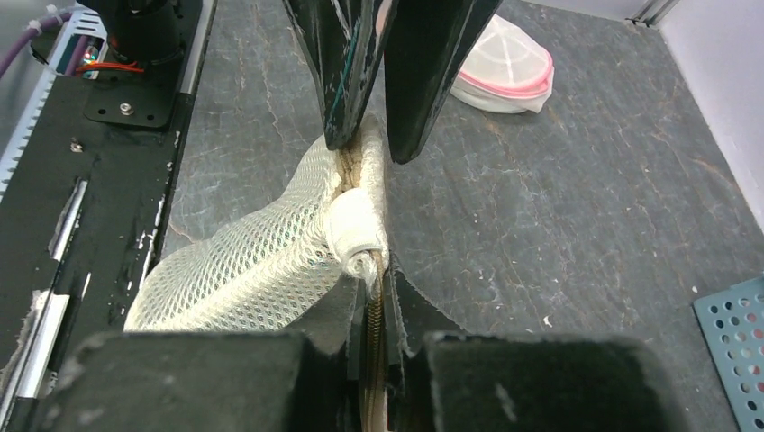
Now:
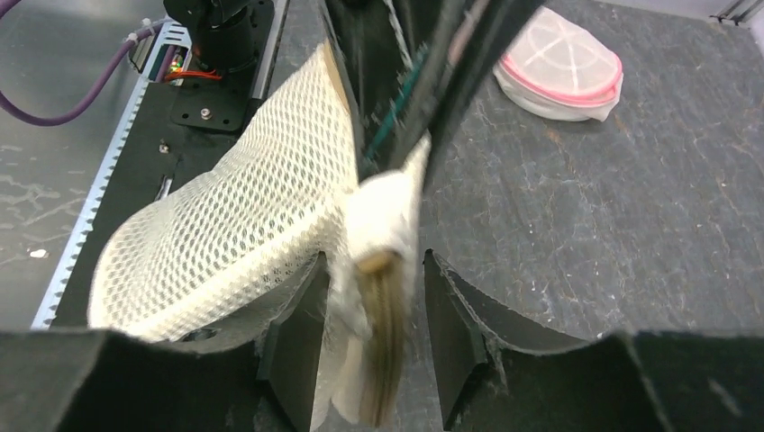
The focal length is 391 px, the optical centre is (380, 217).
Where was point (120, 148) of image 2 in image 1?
[21, 147]
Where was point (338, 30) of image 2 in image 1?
moved
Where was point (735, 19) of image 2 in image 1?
[646, 22]
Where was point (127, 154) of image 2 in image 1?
[31, 154]
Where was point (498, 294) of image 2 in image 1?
[447, 285]
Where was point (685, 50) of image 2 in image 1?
[606, 48]
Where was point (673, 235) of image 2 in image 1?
[607, 218]
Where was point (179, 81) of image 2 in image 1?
[94, 74]
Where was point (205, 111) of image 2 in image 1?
[126, 106]
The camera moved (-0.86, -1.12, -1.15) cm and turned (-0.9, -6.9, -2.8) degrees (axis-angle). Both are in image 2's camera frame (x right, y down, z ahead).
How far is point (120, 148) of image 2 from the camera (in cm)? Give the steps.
In image 1: (21, 147)
Lens distortion: small
Without the rotation = (21, 147) rotated by (0.9, 6.9, 2.8) degrees = (102, 133)
Disparity in x = 102 - 120 = -18 px
Pixels from centre = 102 - 380 = -278 px
Depth = (focal length * move right - pixels from centre * move ahead) / disparity = (391 * (-0.86) - (-278) * (-1.15)) / (-18) = (-336.26 - 319.7) / (-18) = -655.96 / (-18) = 36.4 cm
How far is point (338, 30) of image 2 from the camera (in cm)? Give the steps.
In image 1: it moved, so can't triangulate
Depth: about 12.6 cm
